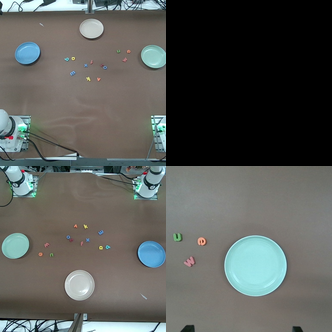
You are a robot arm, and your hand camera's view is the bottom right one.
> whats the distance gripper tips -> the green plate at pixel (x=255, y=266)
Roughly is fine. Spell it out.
thirty-nine centimetres
